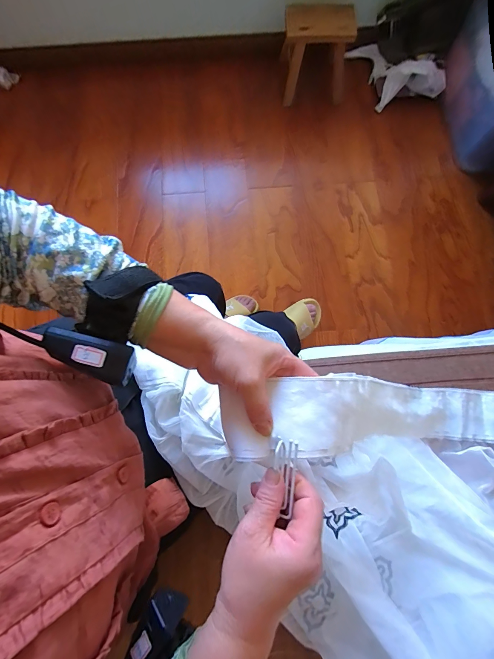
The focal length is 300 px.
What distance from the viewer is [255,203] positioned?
1.145m

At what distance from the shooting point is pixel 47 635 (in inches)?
6.27

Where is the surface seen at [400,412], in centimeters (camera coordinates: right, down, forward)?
(20.8, 11.2, 40.5)

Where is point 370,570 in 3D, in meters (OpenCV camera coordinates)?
(0.150, 0.293, 0.365)

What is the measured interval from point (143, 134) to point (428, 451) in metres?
1.426

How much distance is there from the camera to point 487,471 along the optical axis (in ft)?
1.339

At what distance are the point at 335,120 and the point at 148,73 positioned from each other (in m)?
0.783

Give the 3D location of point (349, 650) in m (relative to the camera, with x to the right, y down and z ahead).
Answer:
(0.122, 0.379, 0.356)

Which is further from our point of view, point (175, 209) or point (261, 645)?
point (175, 209)

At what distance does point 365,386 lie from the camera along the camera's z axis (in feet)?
1.091

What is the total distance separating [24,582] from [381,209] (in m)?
1.314

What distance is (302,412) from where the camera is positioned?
0.265 metres

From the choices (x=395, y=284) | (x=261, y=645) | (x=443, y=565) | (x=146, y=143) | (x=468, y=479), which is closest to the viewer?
(x=261, y=645)

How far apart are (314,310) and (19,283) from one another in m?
0.782

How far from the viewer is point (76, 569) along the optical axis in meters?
0.186

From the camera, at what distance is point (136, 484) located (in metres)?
0.269

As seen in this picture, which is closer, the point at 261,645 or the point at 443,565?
the point at 261,645

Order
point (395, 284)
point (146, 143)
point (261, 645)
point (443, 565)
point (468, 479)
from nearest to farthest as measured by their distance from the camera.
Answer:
point (261, 645)
point (443, 565)
point (468, 479)
point (395, 284)
point (146, 143)

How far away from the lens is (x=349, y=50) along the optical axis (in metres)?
1.277

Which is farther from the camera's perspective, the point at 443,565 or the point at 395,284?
the point at 395,284

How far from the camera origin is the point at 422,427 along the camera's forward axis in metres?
0.427

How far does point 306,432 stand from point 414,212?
118.2cm

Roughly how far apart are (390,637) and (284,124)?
148.2 cm
